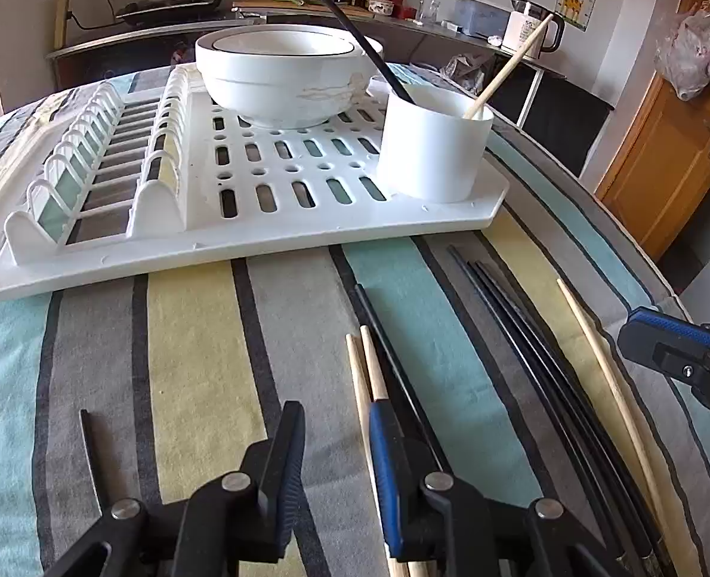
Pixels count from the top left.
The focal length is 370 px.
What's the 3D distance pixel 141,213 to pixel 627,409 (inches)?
11.2 in

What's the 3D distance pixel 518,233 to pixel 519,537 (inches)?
9.0 in

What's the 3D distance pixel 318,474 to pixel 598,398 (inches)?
6.1 in

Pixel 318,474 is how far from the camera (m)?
0.120 m

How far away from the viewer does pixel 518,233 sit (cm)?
25.0 cm

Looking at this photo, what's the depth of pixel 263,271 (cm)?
18.0 cm

